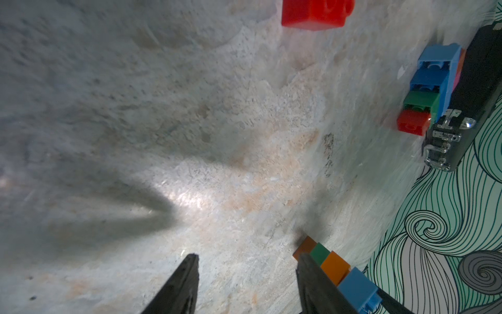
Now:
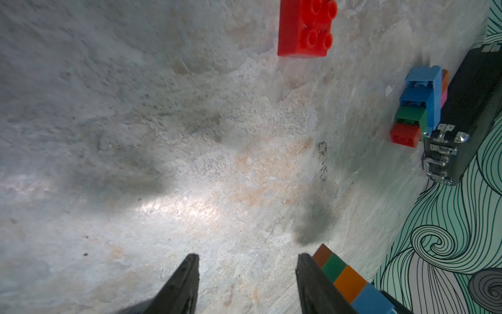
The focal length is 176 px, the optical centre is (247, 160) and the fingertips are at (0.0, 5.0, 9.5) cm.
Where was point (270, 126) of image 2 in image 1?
[271, 118]
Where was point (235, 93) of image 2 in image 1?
[226, 77]
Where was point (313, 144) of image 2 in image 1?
[319, 137]
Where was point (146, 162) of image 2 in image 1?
[107, 174]
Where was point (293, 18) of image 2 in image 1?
out of view
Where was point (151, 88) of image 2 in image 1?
[103, 69]
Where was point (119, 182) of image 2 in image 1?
[69, 203]
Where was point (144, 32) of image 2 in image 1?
out of view
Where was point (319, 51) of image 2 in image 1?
[337, 19]
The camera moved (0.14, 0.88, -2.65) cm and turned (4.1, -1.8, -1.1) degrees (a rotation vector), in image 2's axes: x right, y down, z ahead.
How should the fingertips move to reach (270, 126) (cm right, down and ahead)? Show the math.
Same point in image 1: (271, 118)
Lens distortion: small
Corrected for the turn = (271, 118) rotated by (-4.1, 1.8, 1.1) degrees = (277, 131)
Shift in x = 277 - 270 = 7 px, too small to triangulate
Depth ≈ 14.7 cm
Right of the camera ≈ 1.9 cm
Down from the camera ≈ -2.6 cm
From the fingertips = (right, down, depth) - fingertips = (1.9, -2.6, 14.7) - (0.0, 5.0, 9.5) = (1.9, -7.6, 5.2) cm
Between the fingers? no
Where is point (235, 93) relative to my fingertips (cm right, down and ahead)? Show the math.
Same point in image 1: (226, 77)
Lens distortion: small
Corrected for the turn = (226, 77) rotated by (-4.1, 1.8, 1.1) degrees = (234, 92)
Shift in x = 234 - 235 = -1 px, too small to triangulate
Depth ≈ 12.1 cm
Right of the camera ≈ -0.9 cm
Down from the camera ≈ -4.3 cm
From the fingertips = (right, down, depth) - fingertips = (-0.9, -4.3, 12.1) - (0.0, 5.0, 9.5) = (-0.9, -9.3, 2.6) cm
Between the fingers? no
